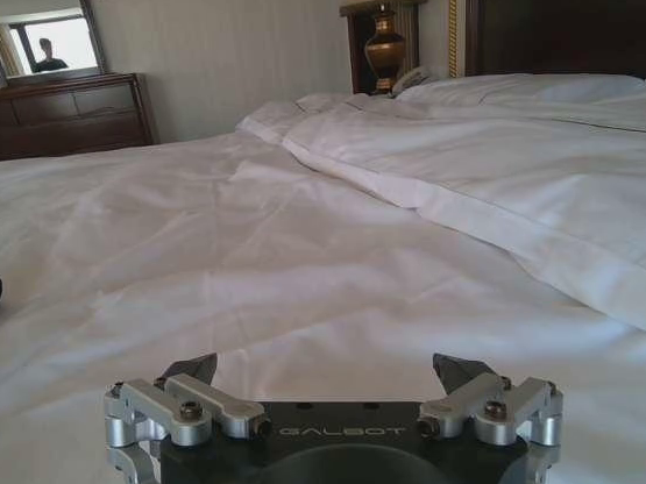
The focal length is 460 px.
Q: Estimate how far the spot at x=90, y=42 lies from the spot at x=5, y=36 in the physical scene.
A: I get 52.3 centimetres.
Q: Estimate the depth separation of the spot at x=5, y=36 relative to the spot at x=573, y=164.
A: About 255.4 centimetres further away.
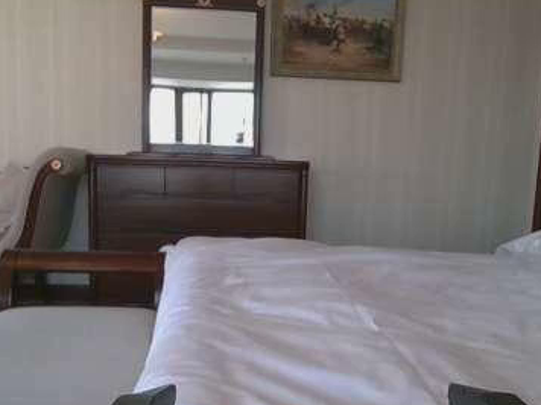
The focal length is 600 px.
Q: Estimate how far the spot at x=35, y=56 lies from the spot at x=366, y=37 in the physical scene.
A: I get 195.0 centimetres.
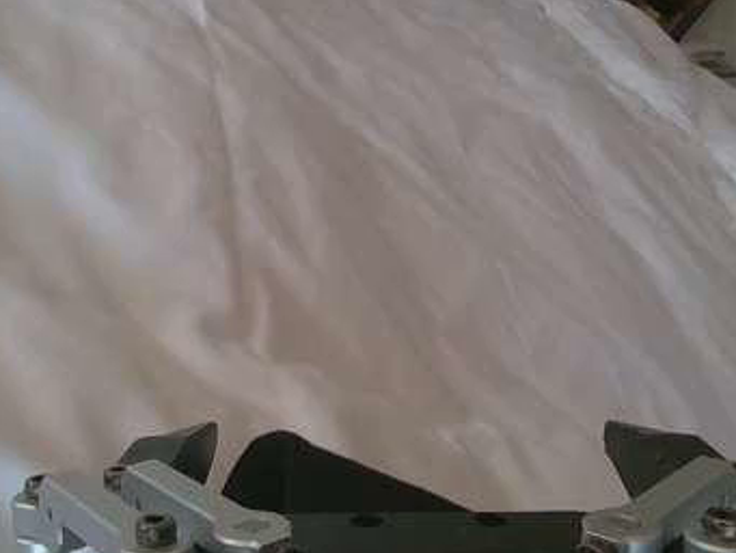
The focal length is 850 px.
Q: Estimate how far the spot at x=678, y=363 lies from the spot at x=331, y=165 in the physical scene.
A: I get 27.4 centimetres.
